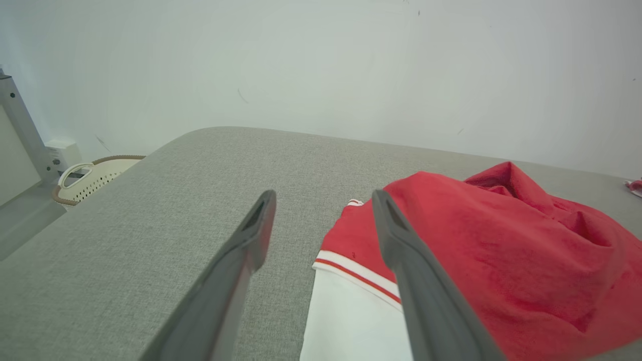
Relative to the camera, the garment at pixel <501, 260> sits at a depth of 0.180 m.
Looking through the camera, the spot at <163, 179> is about 0.296 m away.
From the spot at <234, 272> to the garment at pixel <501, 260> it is 0.201 m.
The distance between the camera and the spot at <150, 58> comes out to 0.579 m.
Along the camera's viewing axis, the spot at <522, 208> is 0.209 m out.
